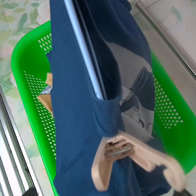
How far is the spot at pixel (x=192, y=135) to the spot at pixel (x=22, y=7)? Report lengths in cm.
57.5 centimetres.
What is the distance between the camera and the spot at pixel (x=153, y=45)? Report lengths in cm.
41.7 centimetres.
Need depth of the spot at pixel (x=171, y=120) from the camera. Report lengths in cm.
30.5 centimetres.
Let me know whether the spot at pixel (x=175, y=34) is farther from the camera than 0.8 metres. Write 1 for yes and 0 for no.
0
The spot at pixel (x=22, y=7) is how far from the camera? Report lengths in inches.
20.4 inches.
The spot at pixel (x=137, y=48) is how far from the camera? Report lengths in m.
0.256 metres.
